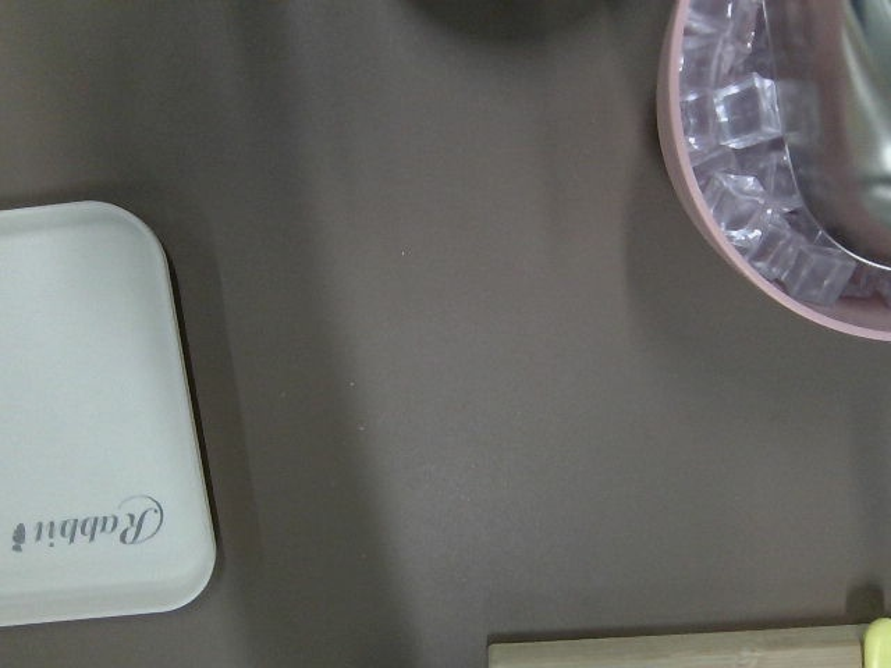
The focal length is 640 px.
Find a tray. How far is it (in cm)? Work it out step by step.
Pixel: (85, 418)
Edges: (108, 205), (108, 617)
Size in pixels = 617 − 205 = 412 px
Real size ≈ 23.2 cm
Distance = focal length × real size ÷ size in pixels = 640 × 23.2 ÷ 412 = 36.0 cm
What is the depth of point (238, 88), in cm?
32.6
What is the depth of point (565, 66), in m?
0.326
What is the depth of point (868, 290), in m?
0.281
